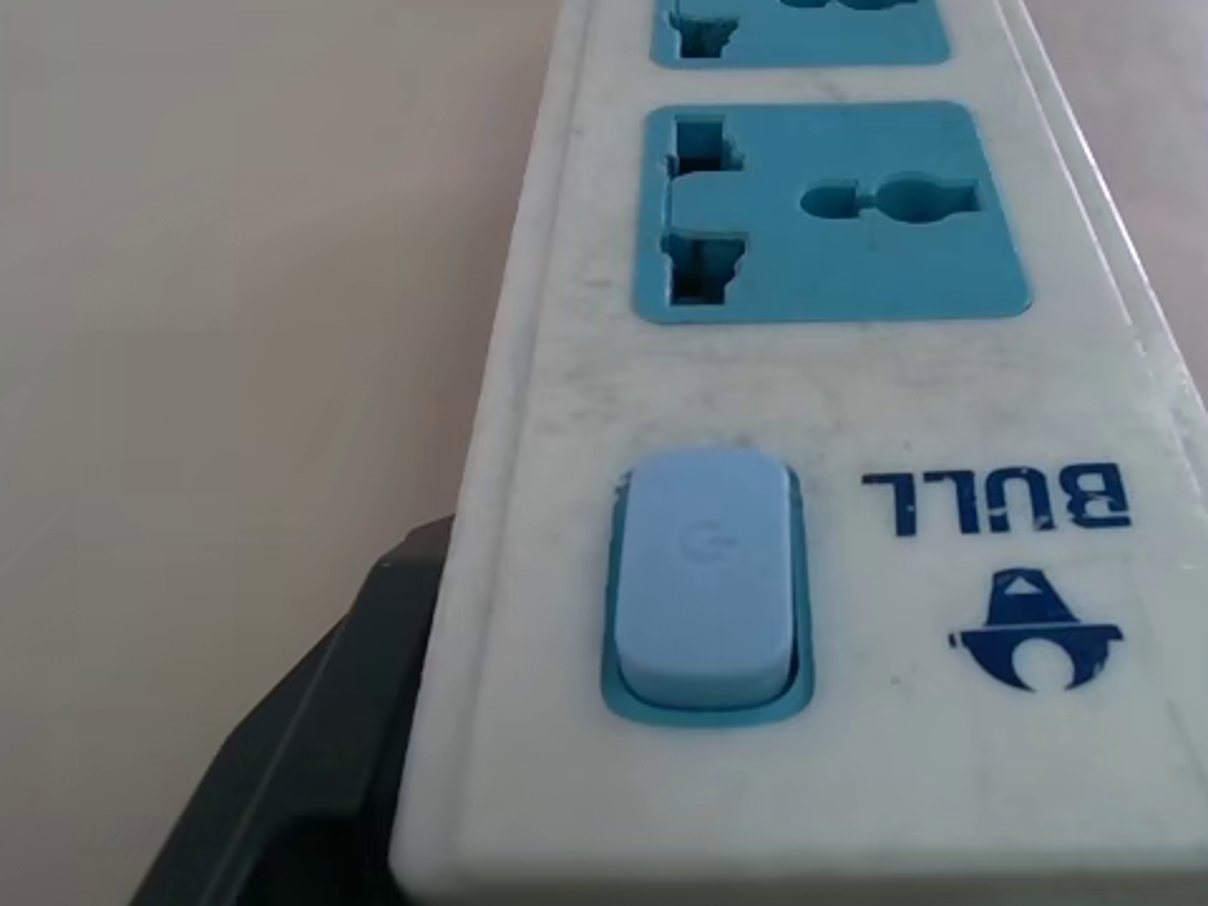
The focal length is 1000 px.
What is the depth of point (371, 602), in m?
0.08
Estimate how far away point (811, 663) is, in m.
0.06
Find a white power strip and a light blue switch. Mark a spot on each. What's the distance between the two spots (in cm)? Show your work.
White power strip: at (1058, 766), depth ≈ 5.8 cm
Light blue switch: at (705, 539), depth ≈ 6.5 cm
Difference across the image ≈ 2.4 cm
Depth difference = 6.5 - 5.8 = 0.7 cm
Straight-line distance = √(difference across the image² + depth difference²) = √(2.4² + 0.7²) = 2.5 cm
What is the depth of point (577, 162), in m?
0.10
